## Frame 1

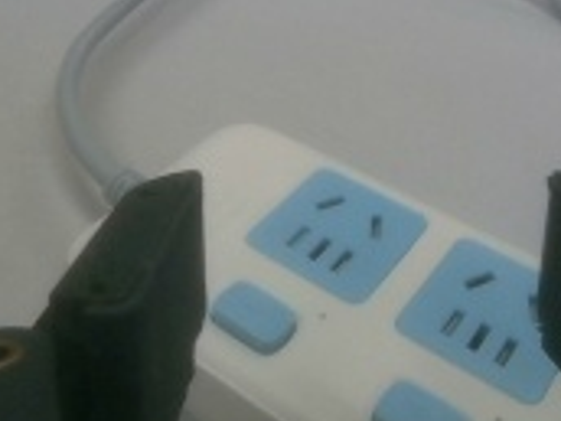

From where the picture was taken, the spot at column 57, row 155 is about 24 centimeters away.
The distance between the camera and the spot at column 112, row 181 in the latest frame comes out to 20 centimeters.
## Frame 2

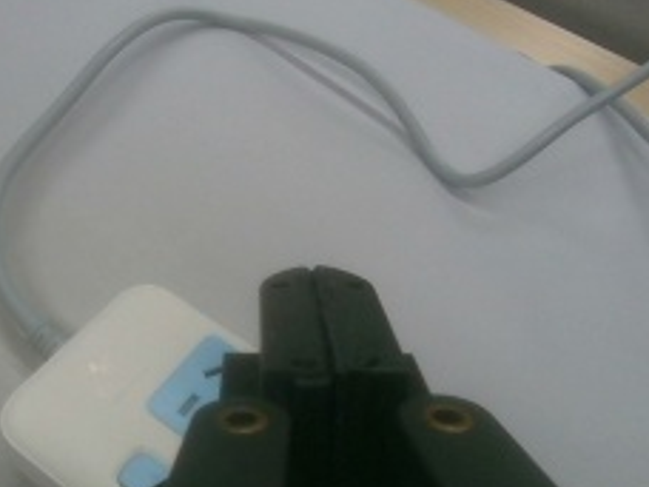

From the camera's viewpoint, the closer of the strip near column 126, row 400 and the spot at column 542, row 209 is the strip near column 126, row 400.
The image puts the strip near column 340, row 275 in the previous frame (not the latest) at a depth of 17 centimeters.
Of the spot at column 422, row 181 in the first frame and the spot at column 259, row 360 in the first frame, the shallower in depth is the spot at column 259, row 360 in the first frame.
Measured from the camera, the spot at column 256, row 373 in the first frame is 15 centimeters away.
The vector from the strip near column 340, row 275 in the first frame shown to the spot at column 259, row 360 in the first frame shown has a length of 3 centimeters.
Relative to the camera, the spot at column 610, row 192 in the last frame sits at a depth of 35 centimeters.
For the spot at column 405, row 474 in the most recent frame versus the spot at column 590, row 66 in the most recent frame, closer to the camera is the spot at column 405, row 474 in the most recent frame.
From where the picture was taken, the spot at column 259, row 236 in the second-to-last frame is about 17 centimeters away.
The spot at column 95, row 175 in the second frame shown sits 27 centimeters from the camera.
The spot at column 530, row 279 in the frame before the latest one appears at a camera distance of 16 centimeters.
